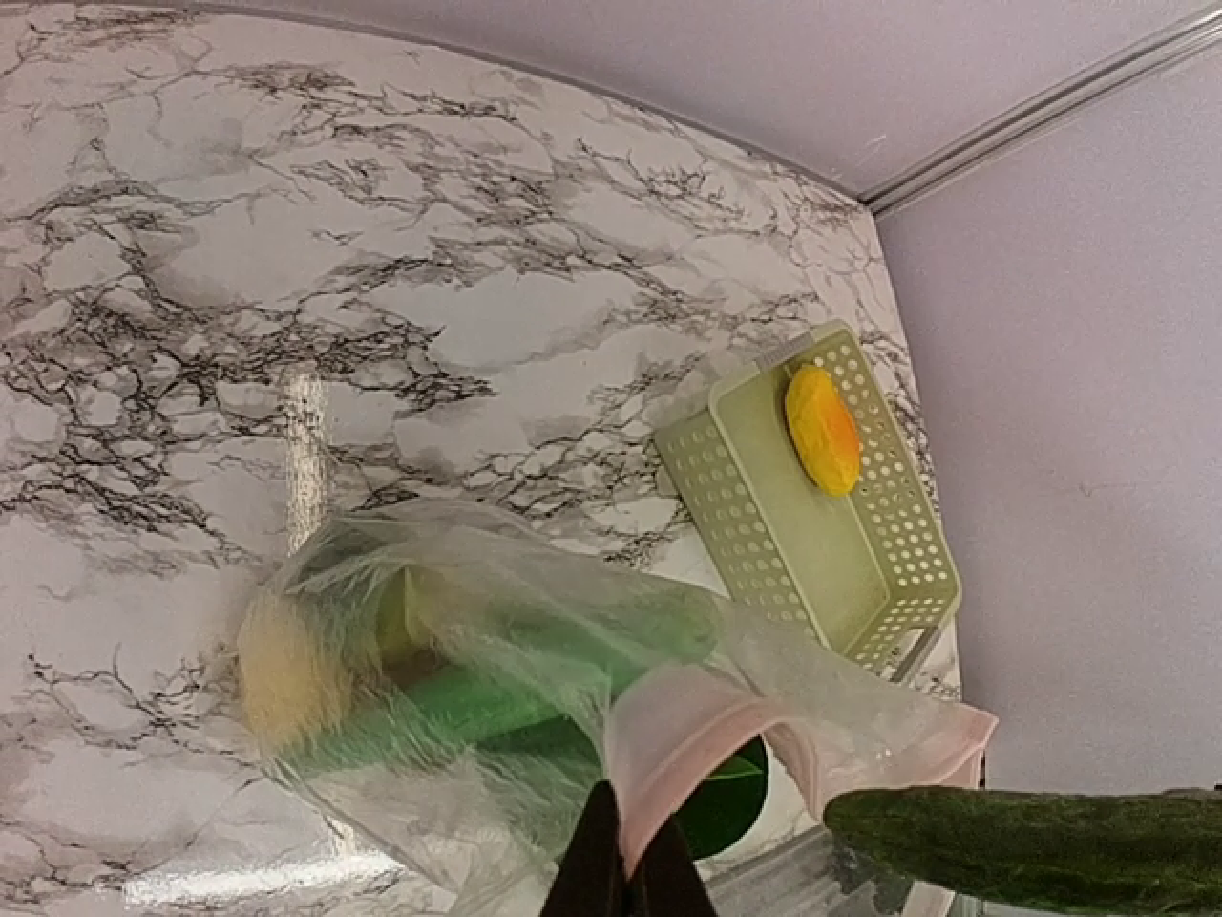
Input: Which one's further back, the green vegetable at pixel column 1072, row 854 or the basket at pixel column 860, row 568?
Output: the basket
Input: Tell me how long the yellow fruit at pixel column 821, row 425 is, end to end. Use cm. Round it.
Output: around 12 centimetres
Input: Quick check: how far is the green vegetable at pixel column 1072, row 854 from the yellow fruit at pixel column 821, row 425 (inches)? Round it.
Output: around 19 inches
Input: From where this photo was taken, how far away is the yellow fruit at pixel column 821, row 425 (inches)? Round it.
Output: around 22 inches
